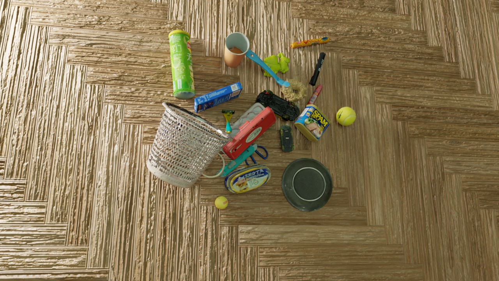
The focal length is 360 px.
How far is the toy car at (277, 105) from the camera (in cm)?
121.1
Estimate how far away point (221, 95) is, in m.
1.146
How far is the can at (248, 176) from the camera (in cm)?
112.9
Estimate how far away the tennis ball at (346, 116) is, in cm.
123.6
